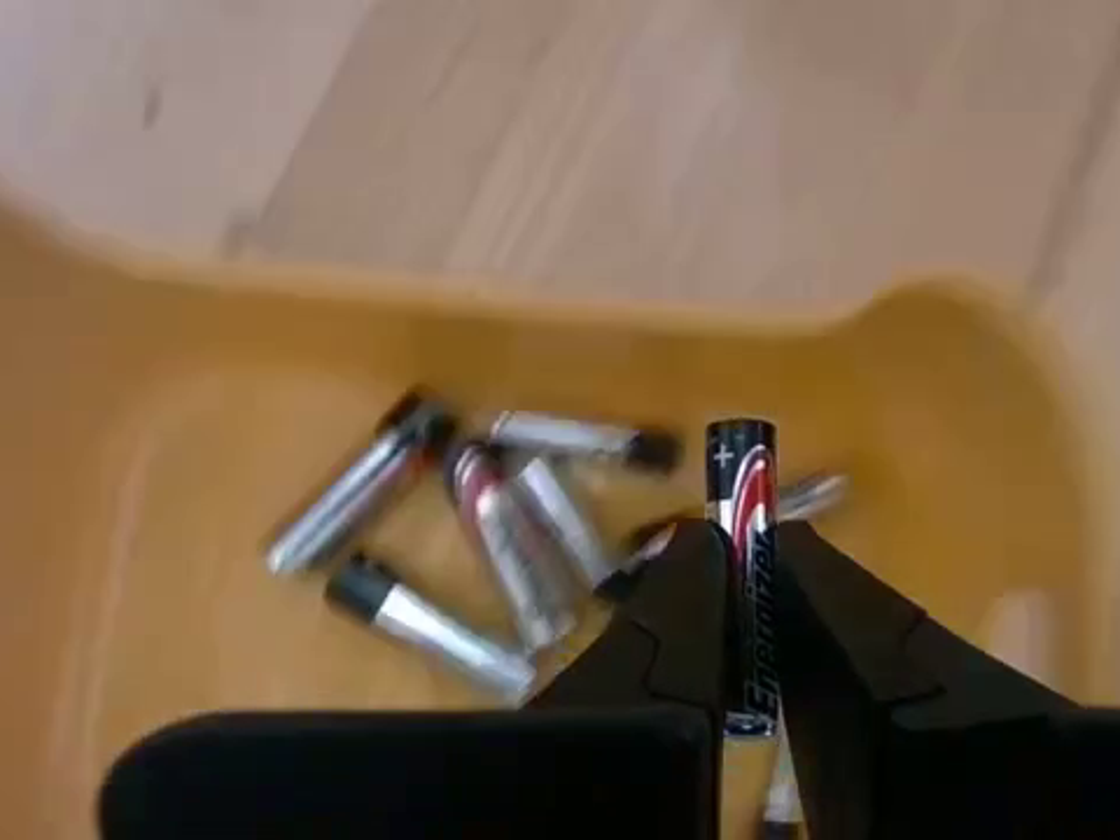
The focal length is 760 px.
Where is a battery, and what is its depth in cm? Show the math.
Position in the image: (743, 439)
Edges: (740, 418), (743, 736)
Span in pixels = √((743 − 740)² + (736 − 418)²) = 318 px
Actual span ≈ 4.0 cm
Distance = focal length × actual span ÷ span in pixels = 760 × 4.0 ÷ 318 = 9.6 cm
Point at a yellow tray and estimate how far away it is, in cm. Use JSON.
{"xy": [157, 393], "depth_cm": 17.8}
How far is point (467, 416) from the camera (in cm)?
17.9
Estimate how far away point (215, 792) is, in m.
0.034
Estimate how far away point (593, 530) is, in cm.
17.5
